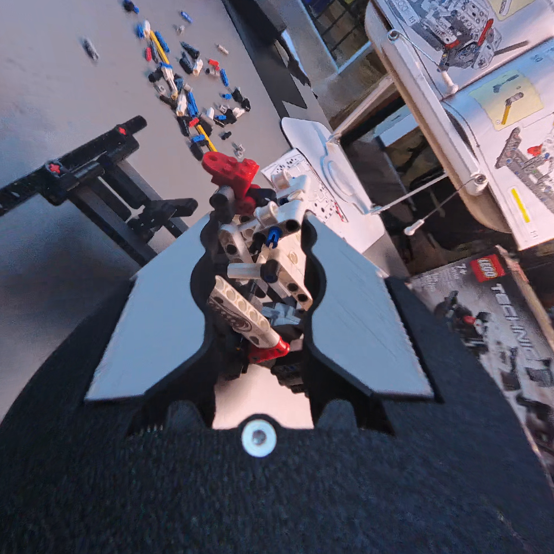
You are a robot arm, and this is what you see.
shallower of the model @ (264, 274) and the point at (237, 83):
the model @ (264, 274)
